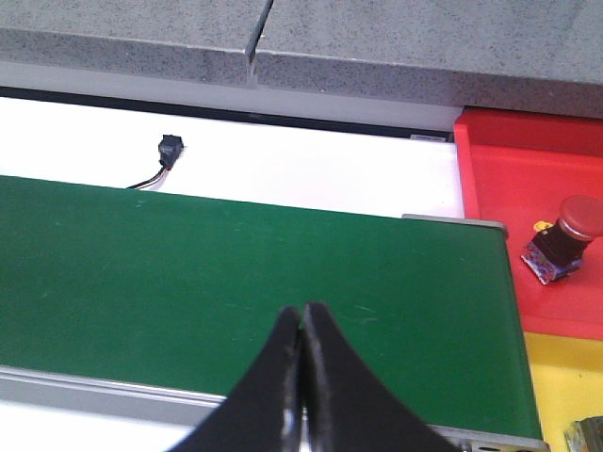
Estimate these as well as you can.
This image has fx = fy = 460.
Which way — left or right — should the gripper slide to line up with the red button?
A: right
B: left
A
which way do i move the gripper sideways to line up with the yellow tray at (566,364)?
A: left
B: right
B
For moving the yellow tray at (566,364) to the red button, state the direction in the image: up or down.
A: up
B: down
A
